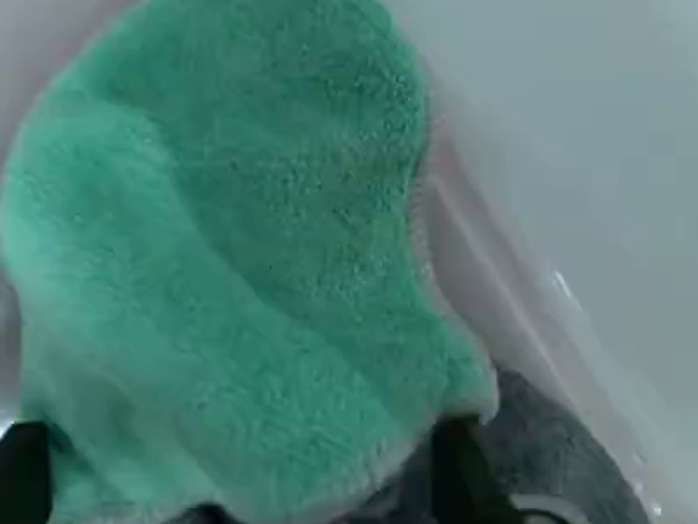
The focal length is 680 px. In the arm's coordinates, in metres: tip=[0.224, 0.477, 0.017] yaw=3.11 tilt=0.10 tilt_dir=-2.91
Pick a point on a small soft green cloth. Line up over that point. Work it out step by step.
Small soft green cloth: pixel (239, 347)
Where the gripper would land: (246, 425)
Error right in the picture ≈ -0.002 m
Error up in the picture ≈ 0.029 m
Picture right, in the arm's axes = (cos(yaw), sin(yaw)) = (cos(3.11), sin(3.11)) = (-1.000, 0.032)
Picture up, in the arm's axes = (-sin(yaw), cos(yaw)) = (-0.032, -1.000)
Move = error right · picture right + error up · picture up = -0.002 · (-1.000, 0.032) + 0.029 · (-0.032, -1.000) = (0.001, -0.029) m
Target = tip + move = (0.224, 0.477) + (0.001, -0.029) = (0.225, 0.448) m
Length of the move = √(0.001² + (-0.029)²) = 0.029 m
Lined up to begin with (within 0.02 m)? 0.029 ≥ 0.02, so no
